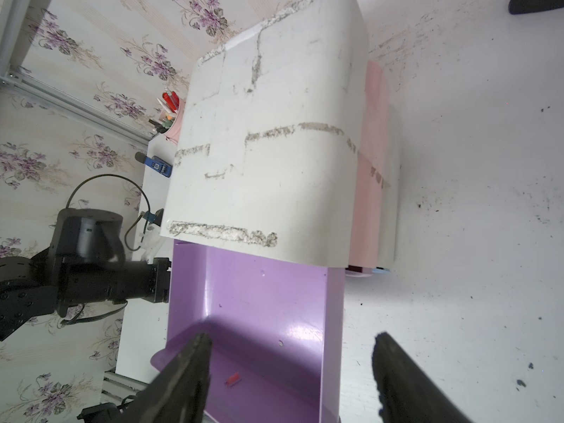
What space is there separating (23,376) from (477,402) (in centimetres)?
90.9

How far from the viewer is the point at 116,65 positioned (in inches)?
25.70

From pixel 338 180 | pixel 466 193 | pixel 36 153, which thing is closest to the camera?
pixel 338 180

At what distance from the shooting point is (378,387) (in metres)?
0.09

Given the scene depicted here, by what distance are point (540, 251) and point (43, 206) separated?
1.03m

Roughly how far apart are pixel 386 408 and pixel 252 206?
0.13 m

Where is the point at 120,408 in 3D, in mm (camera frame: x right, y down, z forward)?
(-327, 372, 490)

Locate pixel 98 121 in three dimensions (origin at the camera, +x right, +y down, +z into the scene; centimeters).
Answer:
(-61.0, -28.0, 80.0)

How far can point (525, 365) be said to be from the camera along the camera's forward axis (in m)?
0.23

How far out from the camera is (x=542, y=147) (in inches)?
9.97

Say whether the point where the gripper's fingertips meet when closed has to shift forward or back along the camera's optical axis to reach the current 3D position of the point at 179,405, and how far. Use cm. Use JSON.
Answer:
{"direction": "back", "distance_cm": 2.3}

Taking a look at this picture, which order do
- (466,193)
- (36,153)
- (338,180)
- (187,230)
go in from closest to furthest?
(338,180) < (187,230) < (466,193) < (36,153)

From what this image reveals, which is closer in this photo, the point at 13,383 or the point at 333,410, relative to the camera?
the point at 333,410

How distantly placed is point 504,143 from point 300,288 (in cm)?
28.8

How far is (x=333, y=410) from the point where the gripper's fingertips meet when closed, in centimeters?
11.1

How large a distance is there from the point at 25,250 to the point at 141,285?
0.52m

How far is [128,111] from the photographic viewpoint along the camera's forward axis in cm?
80.4

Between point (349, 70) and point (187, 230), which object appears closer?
point (349, 70)

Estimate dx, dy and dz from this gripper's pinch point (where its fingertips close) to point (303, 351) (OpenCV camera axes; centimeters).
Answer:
(1.7, 6.8, 12.0)

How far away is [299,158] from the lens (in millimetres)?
156

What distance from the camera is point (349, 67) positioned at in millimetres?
168

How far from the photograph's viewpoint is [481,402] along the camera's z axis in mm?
241

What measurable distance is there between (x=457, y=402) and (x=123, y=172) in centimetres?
101.5

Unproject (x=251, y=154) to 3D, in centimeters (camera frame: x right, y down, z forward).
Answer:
(-2.3, -4.1, 18.4)

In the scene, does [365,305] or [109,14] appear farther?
[109,14]

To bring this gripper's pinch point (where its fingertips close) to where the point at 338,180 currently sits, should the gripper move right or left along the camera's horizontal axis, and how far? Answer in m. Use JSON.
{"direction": "right", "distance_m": 0.036}

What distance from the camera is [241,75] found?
0.690ft
